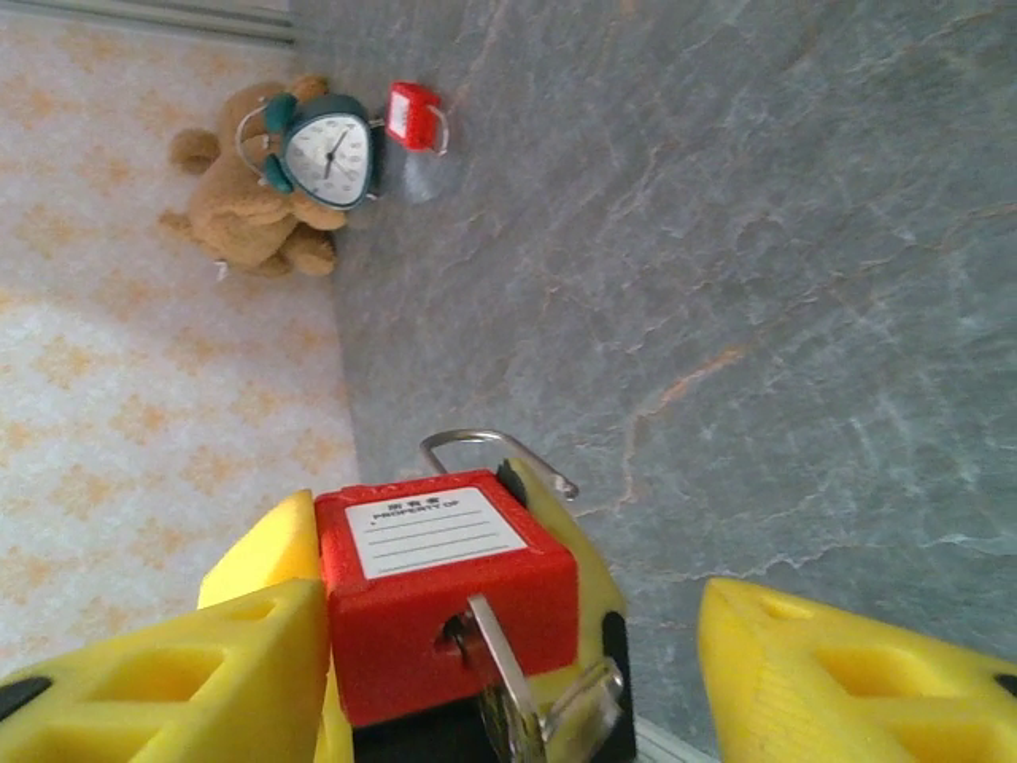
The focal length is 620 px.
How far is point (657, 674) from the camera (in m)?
0.321
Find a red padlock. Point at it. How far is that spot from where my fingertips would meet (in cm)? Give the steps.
Where the fingertips would meet: at (517, 610), depth ≈ 9.3 cm
Red padlock: at (418, 126), depth ≈ 44.4 cm
Forward = object depth − fingertip depth = 44.4 − 9.3 = 35.1 cm
Right of the fingertips ≈ -6.9 cm
Down from the fingertips ≈ -21.4 cm
Total distance = √(forward² + right² + down²) = √(35.1² + (-6.9)² + (-21.4)²) = 41.7 cm
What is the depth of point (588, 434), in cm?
34.5
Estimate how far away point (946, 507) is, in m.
0.192
